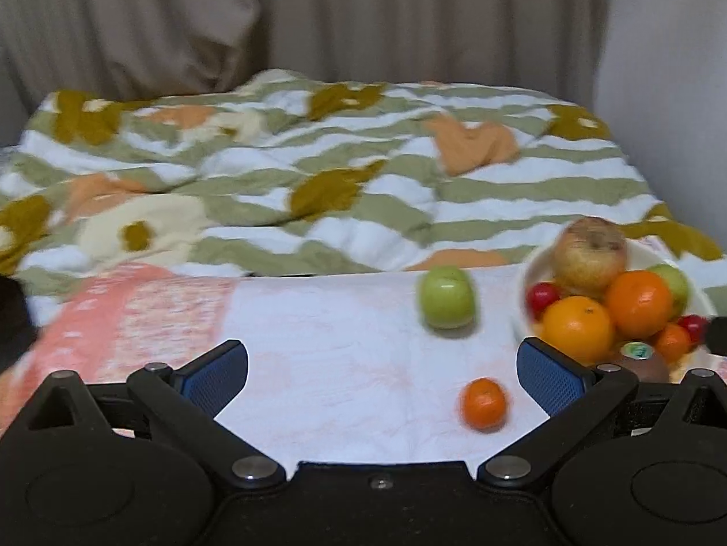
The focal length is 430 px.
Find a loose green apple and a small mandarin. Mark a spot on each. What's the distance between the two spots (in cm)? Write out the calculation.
Loose green apple: at (446, 296), depth ~ 33.6 cm
Small mandarin: at (484, 402), depth ~ 27.6 cm
Gap across the image ~ 7.0 cm
Depth gap = 33.6 - 27.6 = 6.0 cm
Total distance = sqrt(gap across the image**2 + depth gap**2) = sqrt(7.0**2 + 6.0**2) = 9.2 cm
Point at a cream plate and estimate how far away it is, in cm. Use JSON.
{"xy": [696, 291], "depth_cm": 32.9}
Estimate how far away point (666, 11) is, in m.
0.791
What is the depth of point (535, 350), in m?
0.126
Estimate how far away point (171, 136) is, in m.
0.960
